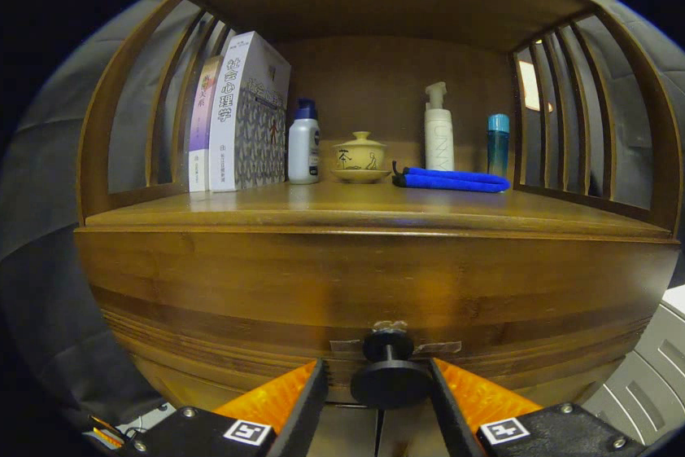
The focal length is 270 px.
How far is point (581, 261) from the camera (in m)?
0.128
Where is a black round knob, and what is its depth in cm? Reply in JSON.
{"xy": [390, 384], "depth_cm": 11.1}
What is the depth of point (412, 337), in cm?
13.9
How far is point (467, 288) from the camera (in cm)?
13.3
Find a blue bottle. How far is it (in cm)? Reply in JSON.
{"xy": [498, 143], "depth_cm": 33.7}
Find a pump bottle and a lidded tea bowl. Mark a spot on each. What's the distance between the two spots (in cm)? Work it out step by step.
Pump bottle: at (438, 131), depth ≈ 34.4 cm
Lidded tea bowl: at (360, 157), depth ≈ 32.6 cm
Offset across the image ≈ 12.6 cm
Depth offset = 34.4 - 32.6 = 1.8 cm
Distance = √(offset across the image² + depth offset²) = √(12.6² + 1.8²) = 12.7 cm
